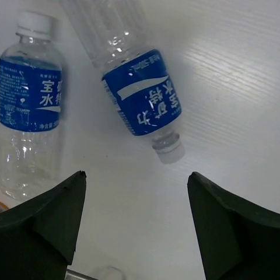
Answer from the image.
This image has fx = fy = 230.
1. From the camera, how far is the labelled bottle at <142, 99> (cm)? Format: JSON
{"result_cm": 20.6}
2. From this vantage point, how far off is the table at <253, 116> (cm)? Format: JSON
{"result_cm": 26.1}
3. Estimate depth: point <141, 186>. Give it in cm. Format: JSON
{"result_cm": 31.2}
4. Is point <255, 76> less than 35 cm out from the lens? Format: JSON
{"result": true}
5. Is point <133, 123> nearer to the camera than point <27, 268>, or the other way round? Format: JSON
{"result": "point <27, 268>"}
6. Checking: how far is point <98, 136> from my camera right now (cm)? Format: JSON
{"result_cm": 29.3}
